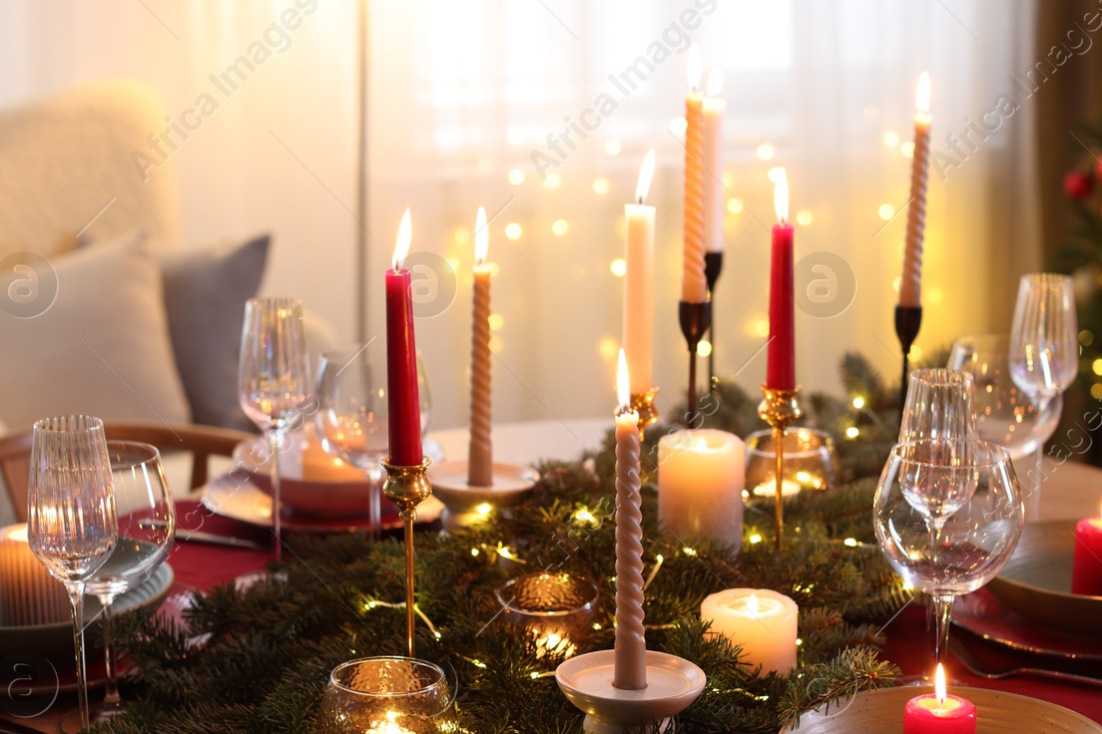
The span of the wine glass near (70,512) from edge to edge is 6 cm.
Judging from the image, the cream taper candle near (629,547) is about 22 cm long.
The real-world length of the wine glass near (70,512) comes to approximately 22 cm.
